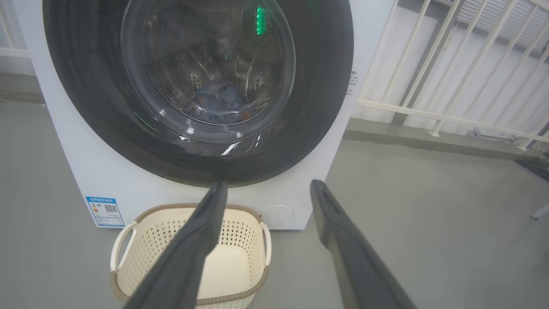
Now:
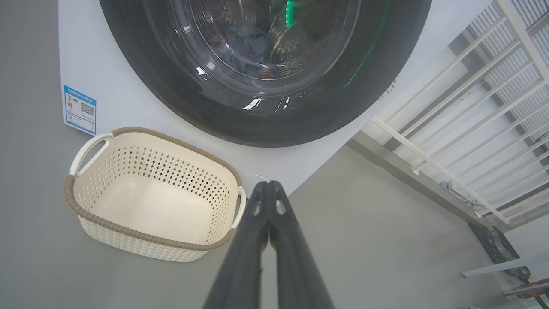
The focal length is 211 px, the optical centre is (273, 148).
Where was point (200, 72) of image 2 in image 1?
[182, 138]
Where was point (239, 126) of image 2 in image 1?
[237, 170]
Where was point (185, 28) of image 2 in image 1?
[161, 112]
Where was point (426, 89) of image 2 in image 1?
[405, 54]
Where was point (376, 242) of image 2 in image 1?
[424, 221]
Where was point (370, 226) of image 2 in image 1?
[411, 207]
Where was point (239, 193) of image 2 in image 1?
[262, 229]
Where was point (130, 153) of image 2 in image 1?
[158, 231]
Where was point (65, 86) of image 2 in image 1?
[87, 197]
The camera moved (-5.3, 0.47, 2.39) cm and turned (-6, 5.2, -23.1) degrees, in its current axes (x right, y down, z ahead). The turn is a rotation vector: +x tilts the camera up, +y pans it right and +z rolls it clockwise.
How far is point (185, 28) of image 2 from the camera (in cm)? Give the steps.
In image 1: (161, 112)
Lens distortion: small
With the camera's turn undone = (161, 112) rotated by (6, -5.2, 23.1) degrees = (161, 38)
Disparity in x = 161 - 185 = -24 px
Pixels from centre = 161 - 273 = -112 px
Depth = (focal length × move right - pixels from centre × move ahead) / disparity = (211 × (-5.3) - (-112) × 2.39) / (-24) = (-1118.3 - (-267.68)) / (-24) = -850.62 / (-24) = 35.4 cm
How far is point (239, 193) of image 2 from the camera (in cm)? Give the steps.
In image 1: (262, 229)
Lens distortion: small
With the camera's turn undone = (262, 229) rotated by (6, -5.2, 23.1) degrees = (218, 192)
Disparity in x = 218 - 239 = -21 px
Pixels from centre = 218 - 273 = -55 px
Depth = (focal length × move right - pixels from centre × move ahead) / disparity = (211 × (-5.3) - (-55) × 2.39) / (-21) = (-1118.3 - (-131.45)) / (-21) = -986.85 / (-21) = 47.0 cm
